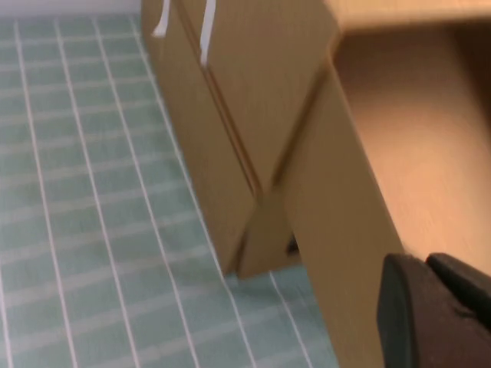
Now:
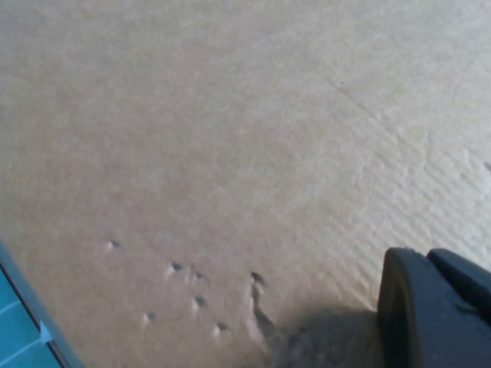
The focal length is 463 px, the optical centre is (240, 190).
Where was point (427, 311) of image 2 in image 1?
on the gripper
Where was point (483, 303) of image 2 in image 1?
on the gripper
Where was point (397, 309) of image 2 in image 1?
on the gripper
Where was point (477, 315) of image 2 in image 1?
on the gripper
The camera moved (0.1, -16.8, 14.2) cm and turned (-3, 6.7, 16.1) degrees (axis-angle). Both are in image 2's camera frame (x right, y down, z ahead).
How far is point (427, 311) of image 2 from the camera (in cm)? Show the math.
Match in image 1: it moves with the camera, so can't triangulate
Depth by eye ≈ 8.7 cm
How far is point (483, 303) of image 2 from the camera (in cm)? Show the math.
Match in image 1: it moves with the camera, so can't triangulate
Depth by eye ≈ 9.0 cm
